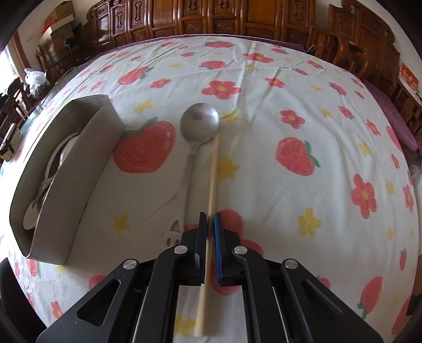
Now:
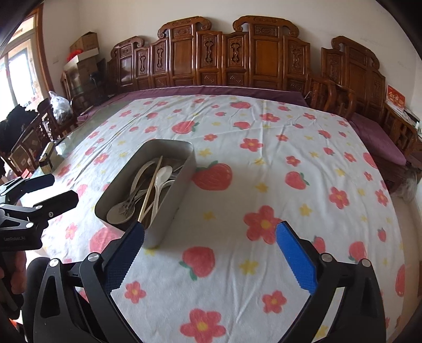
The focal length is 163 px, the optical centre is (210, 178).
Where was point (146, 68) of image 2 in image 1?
[124, 24]
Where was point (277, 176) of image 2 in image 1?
[261, 146]
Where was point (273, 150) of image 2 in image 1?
[258, 98]
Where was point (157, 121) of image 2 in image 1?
[108, 75]
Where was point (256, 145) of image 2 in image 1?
[229, 90]
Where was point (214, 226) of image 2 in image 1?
[127, 244]
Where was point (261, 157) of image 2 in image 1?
[235, 108]
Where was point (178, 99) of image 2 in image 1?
[143, 46]
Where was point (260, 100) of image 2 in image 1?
[248, 41]
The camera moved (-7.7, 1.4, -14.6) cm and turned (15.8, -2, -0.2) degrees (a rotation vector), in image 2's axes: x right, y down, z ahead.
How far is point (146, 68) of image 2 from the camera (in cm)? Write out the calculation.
Same point in image 1: (124, 24)
Lens distortion: too large to triangulate
Depth ~ 125.5 cm
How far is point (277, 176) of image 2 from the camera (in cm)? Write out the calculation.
Same point in image 1: (261, 146)
Lens distortion: too large to triangulate
Depth ~ 31.0 cm
